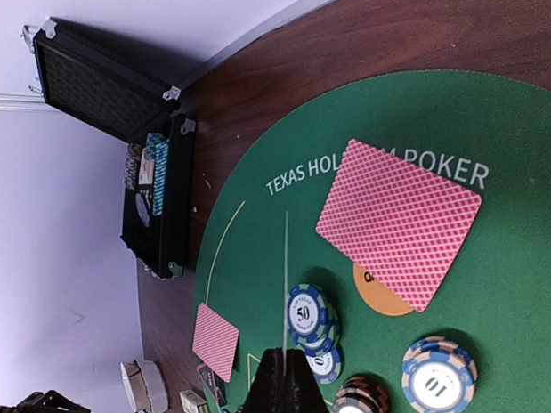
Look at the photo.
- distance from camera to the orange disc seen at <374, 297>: 157 millimetres
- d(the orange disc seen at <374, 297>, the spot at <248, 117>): 193 millimetres
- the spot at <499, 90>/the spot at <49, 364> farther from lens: the spot at <49, 364>
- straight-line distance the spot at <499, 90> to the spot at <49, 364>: 960 millimetres
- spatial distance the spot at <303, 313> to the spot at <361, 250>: 58 millimetres
